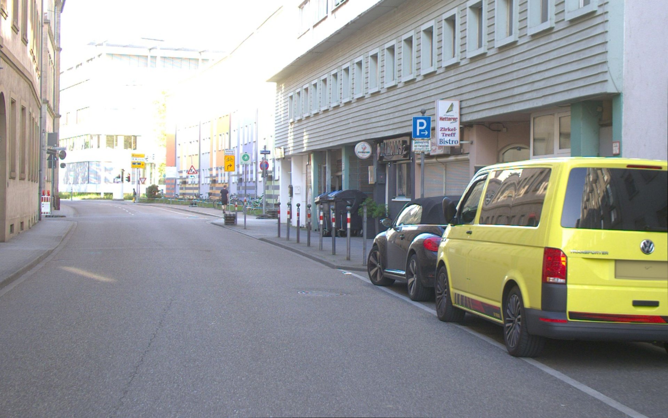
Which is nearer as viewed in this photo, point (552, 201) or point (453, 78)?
point (552, 201)

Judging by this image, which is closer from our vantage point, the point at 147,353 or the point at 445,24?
the point at 147,353

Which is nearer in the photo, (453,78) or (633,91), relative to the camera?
(633,91)

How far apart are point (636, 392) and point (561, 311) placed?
1.09 meters

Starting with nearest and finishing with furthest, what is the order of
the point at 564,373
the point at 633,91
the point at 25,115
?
the point at 564,373 < the point at 633,91 < the point at 25,115

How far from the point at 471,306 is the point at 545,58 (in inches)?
359

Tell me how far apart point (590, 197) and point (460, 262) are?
347cm

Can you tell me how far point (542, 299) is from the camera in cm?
1069

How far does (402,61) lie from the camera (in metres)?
32.6

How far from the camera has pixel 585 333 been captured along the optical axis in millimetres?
10374

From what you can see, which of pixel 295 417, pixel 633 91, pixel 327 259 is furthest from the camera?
pixel 327 259

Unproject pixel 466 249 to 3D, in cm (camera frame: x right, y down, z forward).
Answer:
(152, 50, 1349)

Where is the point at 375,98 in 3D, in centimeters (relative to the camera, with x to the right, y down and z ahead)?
(128, -314, 3532)

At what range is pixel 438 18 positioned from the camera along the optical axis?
1128 inches

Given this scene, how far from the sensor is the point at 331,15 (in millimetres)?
44588

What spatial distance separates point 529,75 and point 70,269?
927 cm

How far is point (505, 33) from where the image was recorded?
77.1 feet

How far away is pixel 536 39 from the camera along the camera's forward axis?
71.3 feet

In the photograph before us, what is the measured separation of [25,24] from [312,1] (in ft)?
57.1

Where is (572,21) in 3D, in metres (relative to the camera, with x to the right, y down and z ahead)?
(4.03, -3.05, 19.99)

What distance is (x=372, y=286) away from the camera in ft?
63.1

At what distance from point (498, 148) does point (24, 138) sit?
15.3 m

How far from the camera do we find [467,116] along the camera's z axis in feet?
84.8
